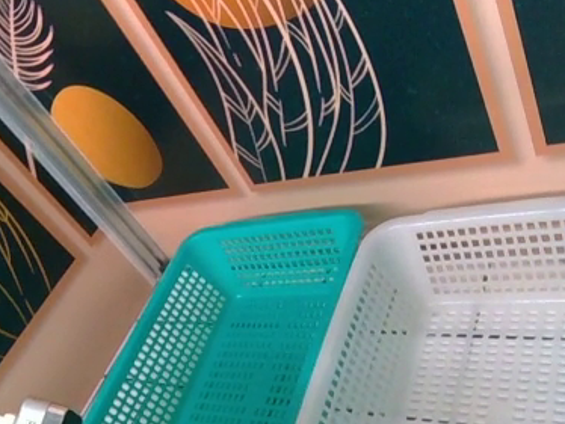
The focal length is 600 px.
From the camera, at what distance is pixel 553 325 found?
0.57 metres

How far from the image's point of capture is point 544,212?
1.795ft

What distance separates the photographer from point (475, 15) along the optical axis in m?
0.53

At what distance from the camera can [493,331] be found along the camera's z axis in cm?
59.7

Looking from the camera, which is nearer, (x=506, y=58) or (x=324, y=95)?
(x=506, y=58)

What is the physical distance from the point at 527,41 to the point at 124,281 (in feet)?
2.25

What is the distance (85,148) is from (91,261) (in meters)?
0.18

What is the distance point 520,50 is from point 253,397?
441 mm

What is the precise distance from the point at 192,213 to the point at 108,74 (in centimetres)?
24.2

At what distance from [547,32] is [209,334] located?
0.50 meters

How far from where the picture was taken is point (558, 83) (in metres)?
0.55

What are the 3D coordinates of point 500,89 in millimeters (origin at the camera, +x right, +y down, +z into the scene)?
(197, -110, 571)

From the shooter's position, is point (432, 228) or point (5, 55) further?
point (5, 55)

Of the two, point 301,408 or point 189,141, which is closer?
point 301,408

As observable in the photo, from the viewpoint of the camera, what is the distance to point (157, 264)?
100.4 cm

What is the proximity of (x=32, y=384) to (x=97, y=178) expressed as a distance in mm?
320

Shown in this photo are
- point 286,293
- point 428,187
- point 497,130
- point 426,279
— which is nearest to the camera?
point 497,130

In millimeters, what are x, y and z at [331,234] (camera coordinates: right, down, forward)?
(55, 27, 687)

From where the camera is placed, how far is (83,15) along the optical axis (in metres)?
0.69

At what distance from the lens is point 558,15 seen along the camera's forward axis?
19.97 inches

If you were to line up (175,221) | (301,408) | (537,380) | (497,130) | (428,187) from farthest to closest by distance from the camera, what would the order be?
(175,221)
(428,187)
(497,130)
(537,380)
(301,408)

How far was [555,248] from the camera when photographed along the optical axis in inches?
22.21

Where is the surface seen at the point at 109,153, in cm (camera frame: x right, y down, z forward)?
(-25.0, -8.5, 85.7)
